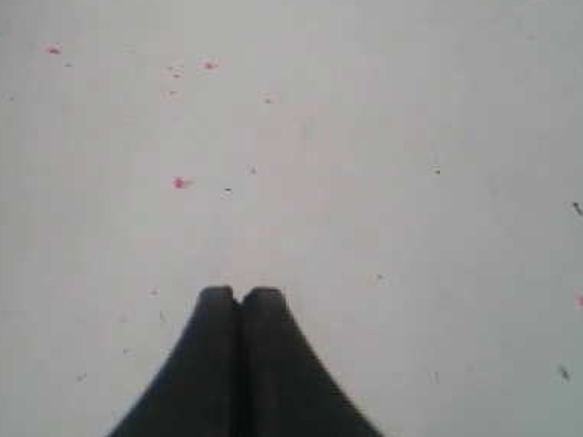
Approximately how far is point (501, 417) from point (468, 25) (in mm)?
221

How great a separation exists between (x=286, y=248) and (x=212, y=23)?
0.169 meters

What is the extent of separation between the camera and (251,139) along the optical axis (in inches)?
13.41

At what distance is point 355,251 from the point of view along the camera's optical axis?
29.5cm

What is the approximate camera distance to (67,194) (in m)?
0.321

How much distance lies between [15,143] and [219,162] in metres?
0.100

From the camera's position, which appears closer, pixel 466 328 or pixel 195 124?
pixel 466 328

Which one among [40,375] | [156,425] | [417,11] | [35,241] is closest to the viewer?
[156,425]

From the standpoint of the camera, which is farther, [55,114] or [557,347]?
[55,114]

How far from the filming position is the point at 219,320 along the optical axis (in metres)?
0.104

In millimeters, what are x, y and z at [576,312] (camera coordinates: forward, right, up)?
(275, 98, -32)

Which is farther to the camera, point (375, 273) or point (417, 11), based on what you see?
point (417, 11)

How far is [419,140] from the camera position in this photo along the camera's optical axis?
336 mm

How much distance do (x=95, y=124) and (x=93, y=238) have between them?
74 millimetres

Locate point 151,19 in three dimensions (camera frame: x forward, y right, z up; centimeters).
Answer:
(41.4, -8.0, 11.3)

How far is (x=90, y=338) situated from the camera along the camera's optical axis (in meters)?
0.270

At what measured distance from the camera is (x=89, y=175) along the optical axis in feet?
1.074

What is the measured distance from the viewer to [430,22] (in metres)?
0.399

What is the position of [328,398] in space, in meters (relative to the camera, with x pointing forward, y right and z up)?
(0.087, 0.004, -0.020)

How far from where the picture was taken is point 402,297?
0.280 m

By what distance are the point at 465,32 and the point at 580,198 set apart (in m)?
0.122

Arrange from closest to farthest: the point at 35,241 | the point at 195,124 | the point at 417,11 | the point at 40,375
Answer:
1. the point at 40,375
2. the point at 35,241
3. the point at 195,124
4. the point at 417,11

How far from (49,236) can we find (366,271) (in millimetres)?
129
